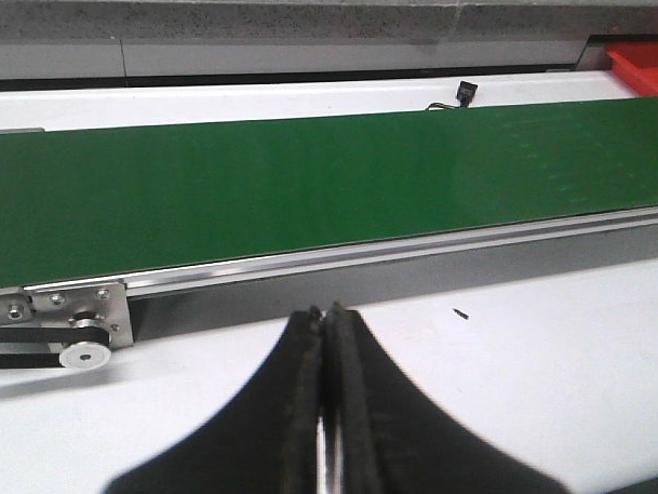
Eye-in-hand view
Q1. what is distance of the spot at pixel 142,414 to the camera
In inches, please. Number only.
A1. 13.1

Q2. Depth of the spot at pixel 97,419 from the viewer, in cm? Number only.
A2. 32.6

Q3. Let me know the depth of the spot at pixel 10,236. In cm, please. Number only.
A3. 32.3

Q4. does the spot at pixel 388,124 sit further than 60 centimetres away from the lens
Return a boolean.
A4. False

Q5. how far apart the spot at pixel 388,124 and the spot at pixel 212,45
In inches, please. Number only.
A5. 9.3

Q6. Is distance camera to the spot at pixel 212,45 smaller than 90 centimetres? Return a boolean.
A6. True

